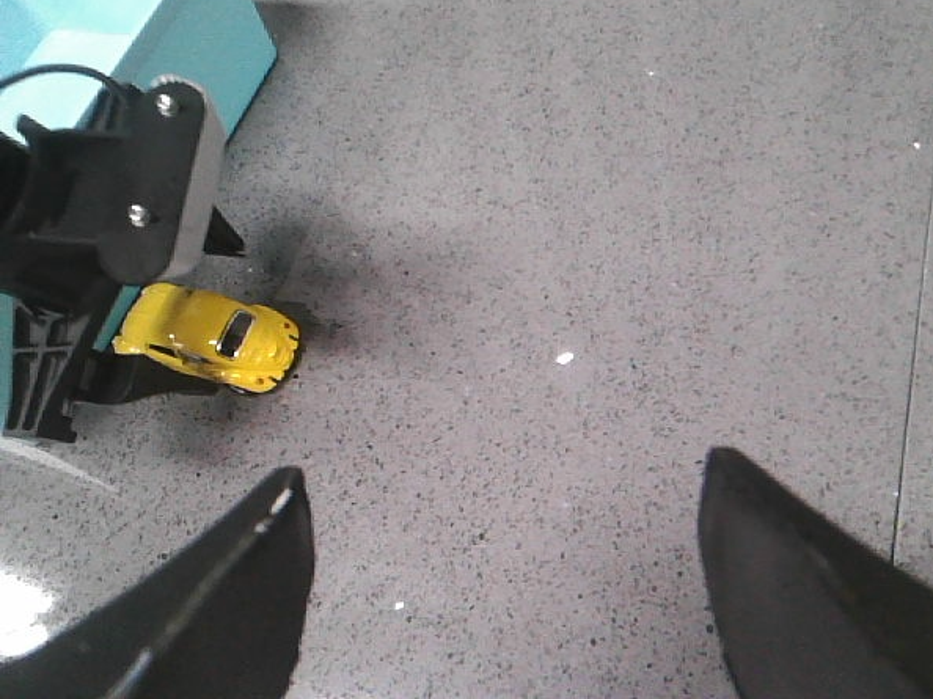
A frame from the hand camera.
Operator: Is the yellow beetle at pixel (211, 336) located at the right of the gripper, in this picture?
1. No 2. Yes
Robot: 1
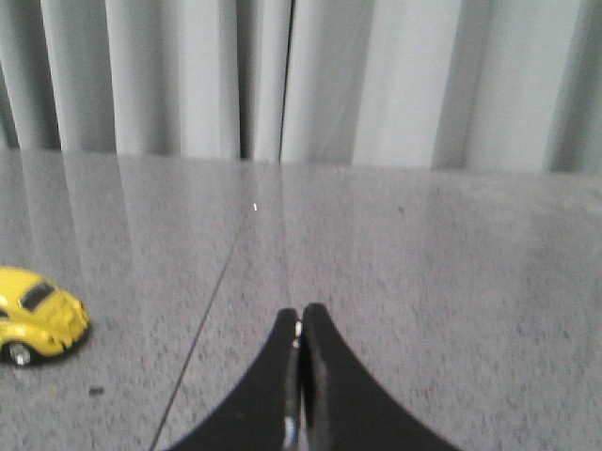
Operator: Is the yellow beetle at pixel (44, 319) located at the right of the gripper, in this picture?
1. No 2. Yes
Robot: 1
